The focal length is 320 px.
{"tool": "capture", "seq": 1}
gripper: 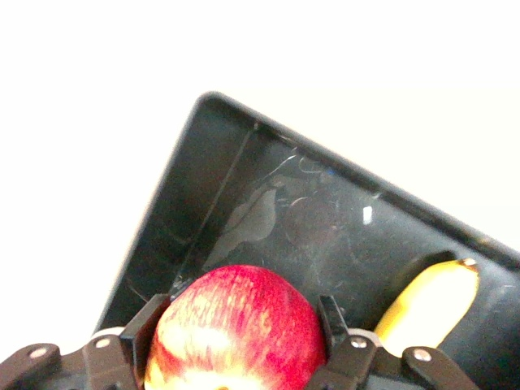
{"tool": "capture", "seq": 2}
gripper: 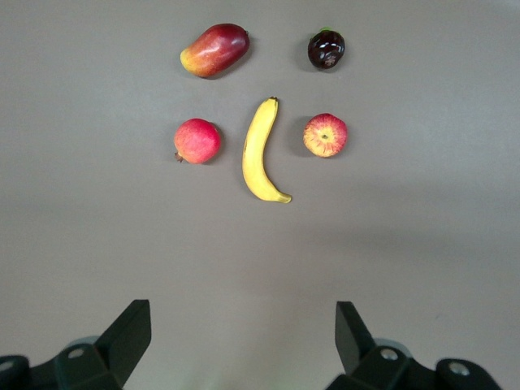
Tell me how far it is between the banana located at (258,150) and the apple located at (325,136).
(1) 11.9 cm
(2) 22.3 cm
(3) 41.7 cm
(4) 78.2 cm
1
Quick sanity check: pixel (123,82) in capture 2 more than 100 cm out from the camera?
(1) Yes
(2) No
2
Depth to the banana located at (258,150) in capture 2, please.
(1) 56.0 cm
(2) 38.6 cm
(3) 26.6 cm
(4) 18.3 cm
1
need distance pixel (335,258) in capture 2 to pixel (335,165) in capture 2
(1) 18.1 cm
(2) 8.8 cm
1
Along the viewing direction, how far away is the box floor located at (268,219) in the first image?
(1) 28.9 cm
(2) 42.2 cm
1
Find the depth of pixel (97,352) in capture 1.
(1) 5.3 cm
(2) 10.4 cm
2
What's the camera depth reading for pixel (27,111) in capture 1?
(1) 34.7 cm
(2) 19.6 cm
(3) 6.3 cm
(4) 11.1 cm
1
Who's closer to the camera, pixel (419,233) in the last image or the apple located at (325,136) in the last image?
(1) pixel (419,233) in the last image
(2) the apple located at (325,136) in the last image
2
